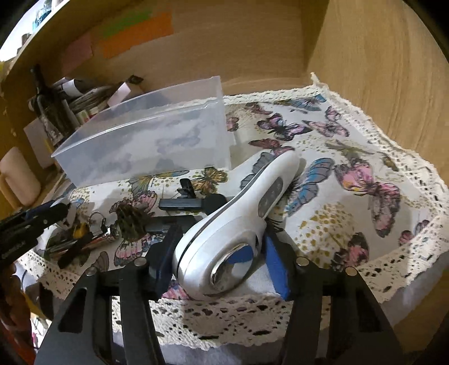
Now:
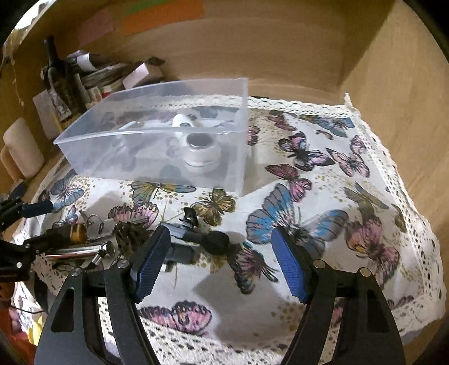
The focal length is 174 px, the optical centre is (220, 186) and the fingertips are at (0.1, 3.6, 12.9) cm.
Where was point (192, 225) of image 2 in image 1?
[190, 194]
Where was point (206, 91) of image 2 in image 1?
[185, 98]
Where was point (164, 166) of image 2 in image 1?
[157, 161]
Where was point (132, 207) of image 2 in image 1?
[132, 199]
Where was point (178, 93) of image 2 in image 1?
[160, 103]
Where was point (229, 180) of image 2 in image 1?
[218, 159]
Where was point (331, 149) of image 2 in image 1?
[307, 121]
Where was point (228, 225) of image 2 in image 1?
[223, 192]
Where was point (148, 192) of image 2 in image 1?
[145, 182]
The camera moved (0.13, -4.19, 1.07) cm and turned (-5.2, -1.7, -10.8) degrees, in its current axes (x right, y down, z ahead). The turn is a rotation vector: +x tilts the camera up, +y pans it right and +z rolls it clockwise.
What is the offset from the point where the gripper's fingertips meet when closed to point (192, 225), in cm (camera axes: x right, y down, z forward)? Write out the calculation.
In image 1: (190, 194)
Lens distortion: small
Without the rotation = (190, 194) rotated by (5.2, 1.7, 10.8) degrees = (196, 173)
Parallax in y = 173 - 225 = -52 px
Pixels from centre = 173 - 186 = -13 px
Depth = (focal length × move down - pixels from centre × move ahead) / parallax = (174 × (-4.19) - (-13) × 1.07) / (-52) = (-729.06 - (-13.91)) / (-52) = -715.15 / (-52) = 13.8 cm
Right of the camera = (x - centre x) × depth / focal length = (192 - 220) × 13.8 / 174 = -2.2 cm
Down from the camera = (y - centre y) × depth / focal length = (225 - 186) × 13.8 / 174 = 3.1 cm
Offset = (right, down, depth) - fingertips = (-2.2, 3.1, 13.8) - (0.1, 3.6, 12.9) = (-2.3, -0.5, 0.9) cm
If I closed now, would that point be between the fingertips? maybe
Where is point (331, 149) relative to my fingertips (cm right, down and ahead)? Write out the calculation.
In image 1: (307, 121)
Lens distortion: too large to triangulate
Estimated depth ≈ 21.2 cm
Right of the camera ≈ 16.3 cm
Down from the camera ≈ -5.3 cm
Offset = (right, down, depth) - fingertips = (16.3, -5.3, 21.2) - (0.1, 3.6, 12.9) = (16.2, -8.9, 8.3) cm
If I closed now, would that point be between the fingertips? no
